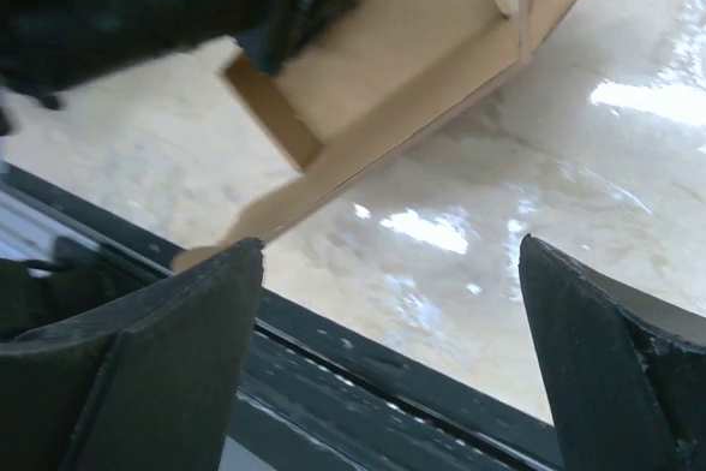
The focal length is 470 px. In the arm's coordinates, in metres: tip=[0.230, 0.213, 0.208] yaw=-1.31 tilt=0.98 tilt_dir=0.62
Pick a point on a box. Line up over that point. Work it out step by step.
Box: pixel (434, 39)
Going straight down, the gripper lands at: (524, 220)
Offset right in the picture ≈ -0.062 m
Offset up in the picture ≈ 0.129 m
Picture right, in the arm's axes = (cos(yaw), sin(yaw)) = (cos(-1.31), sin(-1.31)) = (0.258, -0.966)
Picture up, in the arm's axes = (-sin(yaw), cos(yaw)) = (0.966, 0.258)
Move = offset right × picture right + offset up × picture up = -0.062 × (0.258, -0.966) + 0.129 × (0.966, 0.258) = (0.109, 0.093) m
New position = tip + move = (0.230, 0.213) + (0.109, 0.093) = (0.339, 0.306) m
Length of the move = √(0.109² + 0.093²) = 0.143 m
Lined up before the move (within 0.02 m)? 0.143 ≥ 0.02, so no
